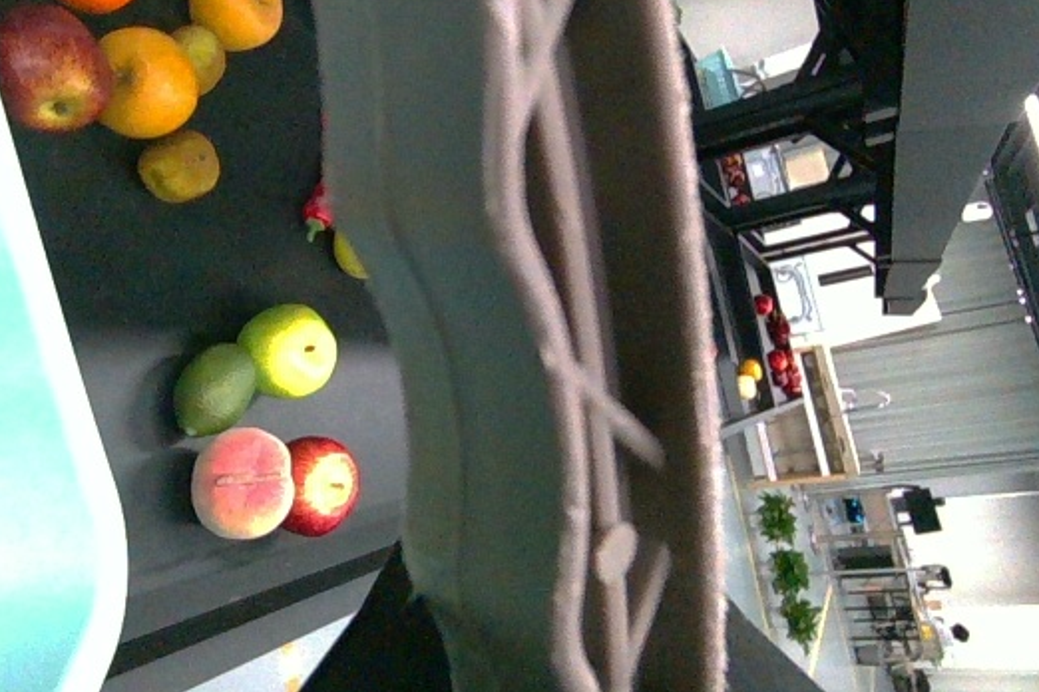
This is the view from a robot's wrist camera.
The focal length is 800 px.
Approaching the green apple @ (x=291, y=345) to sweep it over to the red apple @ (x=52, y=66): come at it from the right or left, in camera terms? Format: JSON
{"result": "right"}
Tearing strips off a print of this image starting at its bottom, which of the green apple @ (x=291, y=345) or the red apple @ (x=52, y=66) is torn away first? Format: JSON
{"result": "the green apple"}
If every pixel's x is replaced by image width minus x, does the red apple @ (x=52, y=66) then sit to the right or left of the green apple @ (x=291, y=345)? Format: JSON
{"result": "right"}
